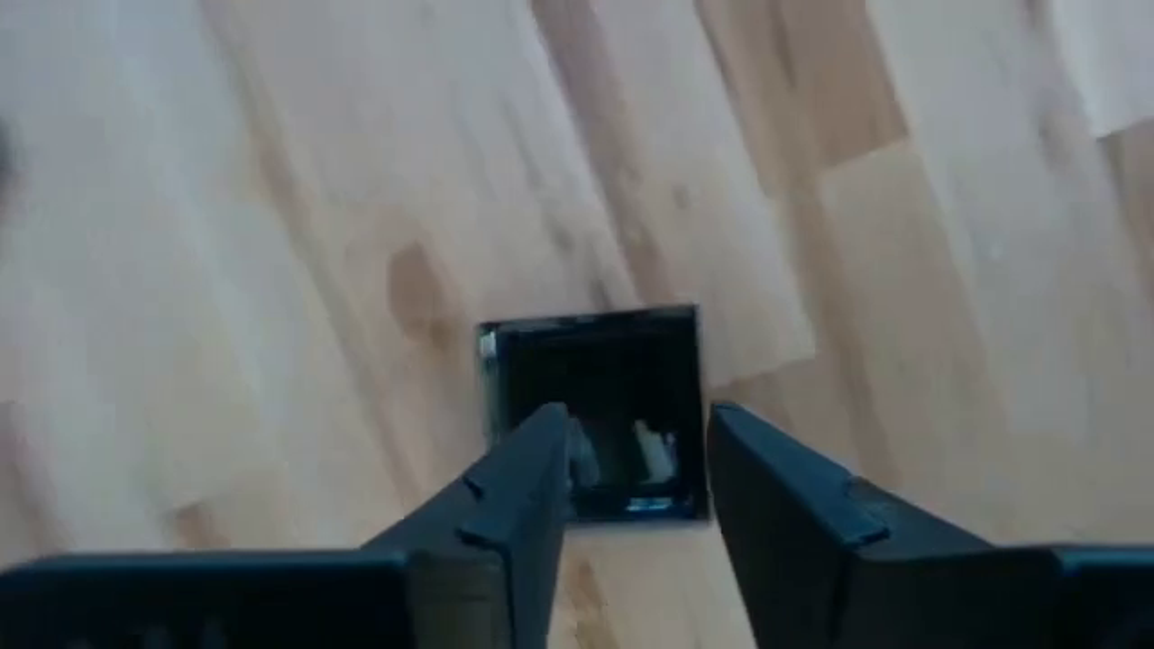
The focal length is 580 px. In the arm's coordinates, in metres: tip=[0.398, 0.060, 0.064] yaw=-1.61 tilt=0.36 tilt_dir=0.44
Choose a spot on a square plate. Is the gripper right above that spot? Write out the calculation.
Square plate: pixel (595, 406)
Spot straight below the gripper: (660, 383)
Gap right in the image ≈ -0.019 m
Gap up in the image ≈ -0.007 m
Image right, in the arm's axes = (cos(yaw), sin(yaw)) = (cos(-1.61), sin(-1.61)) = (-0.039, -0.999)
Image up, in the arm's axes = (-sin(yaw), cos(yaw)) = (0.999, -0.039)
Move = gap right × image right + gap up × image up = -0.019 × (-0.039, -0.999) + (-0.007) × (0.999, -0.039) = (-0.006, 0.019) m
Target = tip + move = (0.398, 0.060) + (-0.006, 0.019) = (0.392, 0.079) m
Length of the move = √((-0.006)² + 0.019²) = 0.01992 m
Lined up (within 0.02 m)? 0.01992 < 0.02, so yes
